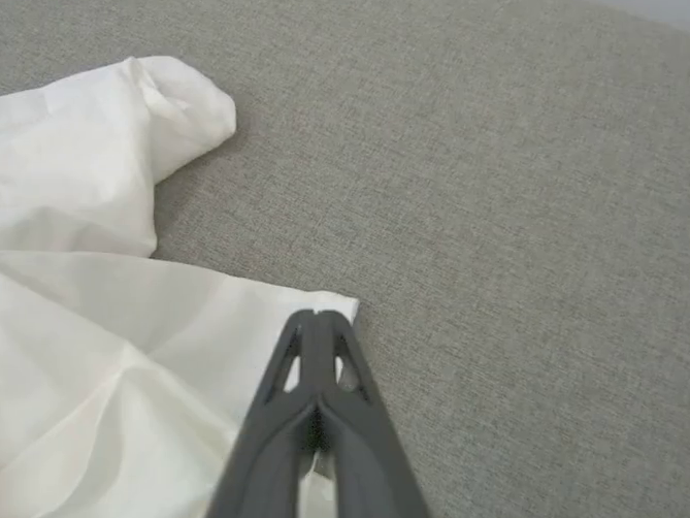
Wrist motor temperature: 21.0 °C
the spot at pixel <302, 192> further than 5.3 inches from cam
yes

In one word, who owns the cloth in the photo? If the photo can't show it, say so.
Unknown

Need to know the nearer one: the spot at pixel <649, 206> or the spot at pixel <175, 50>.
The spot at pixel <649, 206> is in front.

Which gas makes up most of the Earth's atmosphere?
Nitrogen

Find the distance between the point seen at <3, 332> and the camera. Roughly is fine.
6 inches, roughly.

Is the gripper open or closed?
Closed, or nearly so

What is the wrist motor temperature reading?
21.0 °C

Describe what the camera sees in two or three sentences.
A crumpled piece of white cloth lies on the left side of a grey, fabric-textured surface. A dark grey gripper reaches in from the bottom of the view, with its tips near a corner of the cloth. The right side of the surface is bare.

